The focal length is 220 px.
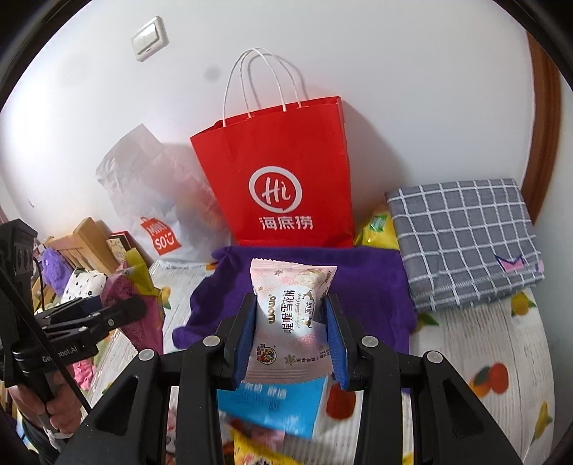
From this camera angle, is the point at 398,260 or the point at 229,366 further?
the point at 398,260

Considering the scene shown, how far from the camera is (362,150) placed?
36.5cm

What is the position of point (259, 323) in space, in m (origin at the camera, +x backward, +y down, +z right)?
(-0.101, 0.039, -0.015)

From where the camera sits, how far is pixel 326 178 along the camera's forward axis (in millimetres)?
302

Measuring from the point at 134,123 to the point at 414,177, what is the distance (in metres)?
0.642

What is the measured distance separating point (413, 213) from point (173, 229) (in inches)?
17.68

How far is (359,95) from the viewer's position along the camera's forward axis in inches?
11.64

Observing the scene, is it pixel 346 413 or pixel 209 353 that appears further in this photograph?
pixel 346 413

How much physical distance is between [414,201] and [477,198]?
14.6 centimetres

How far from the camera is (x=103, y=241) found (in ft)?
2.250

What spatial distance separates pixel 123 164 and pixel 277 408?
0.417 m

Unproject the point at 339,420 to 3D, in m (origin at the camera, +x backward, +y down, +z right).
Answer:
(-0.202, 0.220, 0.060)

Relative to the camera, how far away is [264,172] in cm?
31.1

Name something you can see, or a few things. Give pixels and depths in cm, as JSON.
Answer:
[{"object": "pale pink snack packet", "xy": [290, 319], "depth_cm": 10.0}, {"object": "purple towel", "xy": [358, 286], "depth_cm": 34.3}]

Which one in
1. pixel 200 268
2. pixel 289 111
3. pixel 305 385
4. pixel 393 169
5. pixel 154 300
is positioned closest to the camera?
pixel 154 300

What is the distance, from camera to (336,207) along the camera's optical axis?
33.2cm

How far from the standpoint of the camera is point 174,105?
1.118 ft

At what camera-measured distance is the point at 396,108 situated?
0.295 m
